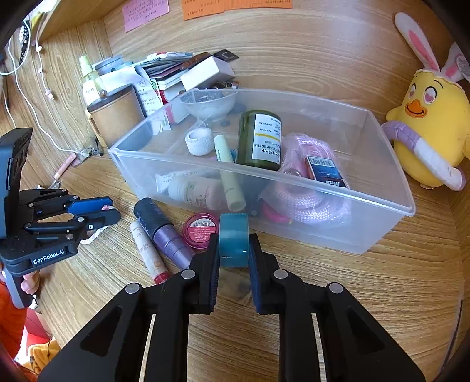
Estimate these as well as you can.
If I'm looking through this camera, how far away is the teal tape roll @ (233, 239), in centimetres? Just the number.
10.9
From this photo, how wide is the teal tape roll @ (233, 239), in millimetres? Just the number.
18
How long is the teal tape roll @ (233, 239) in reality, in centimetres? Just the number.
3.7
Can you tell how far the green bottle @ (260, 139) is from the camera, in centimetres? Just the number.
14.6
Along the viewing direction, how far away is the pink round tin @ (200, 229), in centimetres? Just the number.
15.9
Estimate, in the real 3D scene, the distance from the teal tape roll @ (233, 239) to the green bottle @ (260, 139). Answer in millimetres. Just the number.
86
